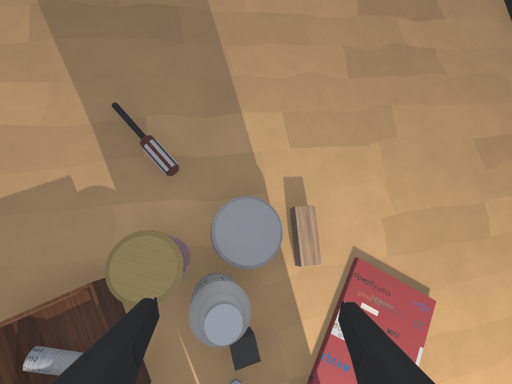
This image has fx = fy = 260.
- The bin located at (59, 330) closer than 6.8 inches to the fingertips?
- no
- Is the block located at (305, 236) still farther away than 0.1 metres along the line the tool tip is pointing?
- yes
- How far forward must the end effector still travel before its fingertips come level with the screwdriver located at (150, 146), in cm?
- Around 21.6 centimetres to go.
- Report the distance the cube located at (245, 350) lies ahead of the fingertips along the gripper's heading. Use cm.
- About 9.6 centimetres along the axis.
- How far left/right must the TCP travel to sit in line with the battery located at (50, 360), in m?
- For the battery located at (50, 360): 0.195 metres to the left.
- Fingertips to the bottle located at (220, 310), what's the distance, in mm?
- Distance is 87 millimetres.
